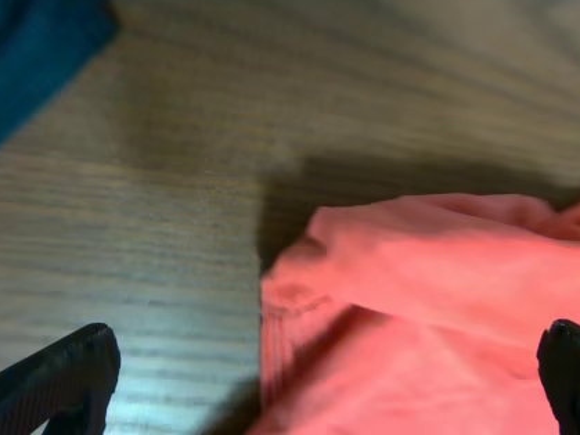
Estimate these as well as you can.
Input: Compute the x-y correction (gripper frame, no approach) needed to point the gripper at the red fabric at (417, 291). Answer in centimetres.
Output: Right: 3.7 cm / down: 5.0 cm.
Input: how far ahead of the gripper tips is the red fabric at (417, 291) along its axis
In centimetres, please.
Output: 7.9 cm.
